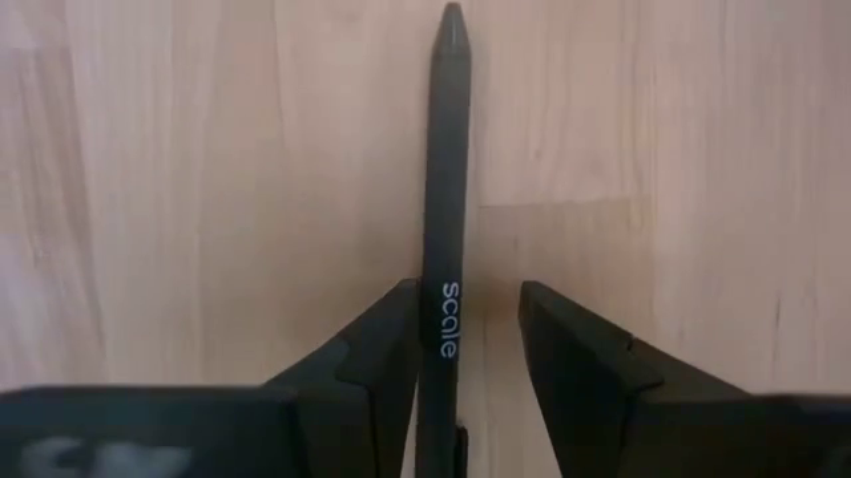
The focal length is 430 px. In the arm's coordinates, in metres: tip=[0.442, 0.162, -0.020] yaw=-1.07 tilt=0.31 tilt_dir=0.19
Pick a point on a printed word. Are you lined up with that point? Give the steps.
Printed word: pixel (450, 320)
Going straight down, the gripper lands at: (467, 309)
Gap right in the picture ≈ -0.007 m
Gap up in the picture ≈ 0.000 m
Picture right, in the arm's axes = (cos(yaw), sin(yaw)) = (cos(-1.07), sin(-1.07)) = (0.480, -0.877)
Picture up, in the arm's axes = (-sin(yaw), cos(yaw)) = (0.877, 0.480)
Move = gap right × picture right + gap up × picture up = -0.007 × (0.480, -0.877) + 0.000 × (0.877, 0.480) = (-0.003, 0.006) m
Goal = tip + move = (0.442, 0.162) + (-0.003, 0.006) = (0.439, 0.168) m
Distance to move = √((-0.003)² + 0.006²) = 0.007 m
Lined up (within 0.02 m)? 0.007 < 0.02, so yes
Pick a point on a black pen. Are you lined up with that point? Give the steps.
Black pen: pixel (446, 158)
Going straight down, the gripper lands at: (467, 309)
Gap right in the picture ≈ -0.008 m
Gap up in the picture ≈ 0.035 m
Picture right, in the arm's axes = (cos(yaw), sin(yaw)) = (cos(-1.07), sin(-1.07)) = (0.480, -0.877)
Picture up, in the arm's axes = (-sin(yaw), cos(yaw)) = (0.877, 0.480)
Move = gap right × picture right + gap up × picture up = -0.008 × (0.480, -0.877) + 0.035 × (0.877, 0.480) = (0.027, 0.024) m
Goal = tip + move = (0.442, 0.162) + (0.027, 0.024) = (0.469, 0.186) m
Distance to move = √(0.027² + 0.024²) = 0.036 m
Lined up (within 0.02 m)? 0.036 ≥ 0.02, so no
